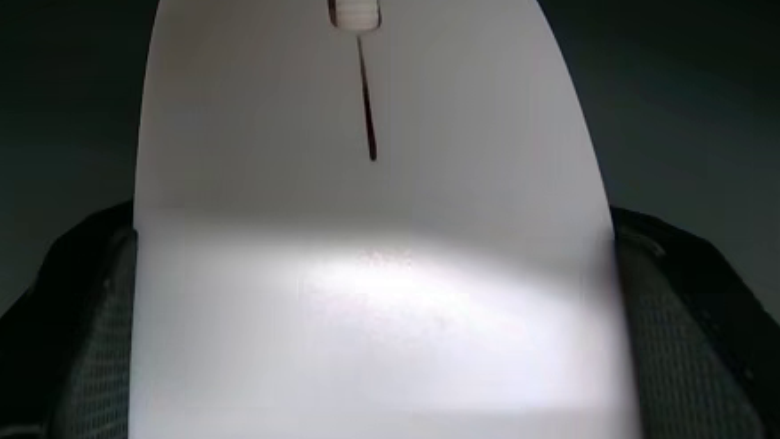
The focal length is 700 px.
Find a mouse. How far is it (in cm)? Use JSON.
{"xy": [382, 377], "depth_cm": 7.2}
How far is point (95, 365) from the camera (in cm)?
6.6
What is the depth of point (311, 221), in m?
0.08
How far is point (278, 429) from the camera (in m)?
0.07
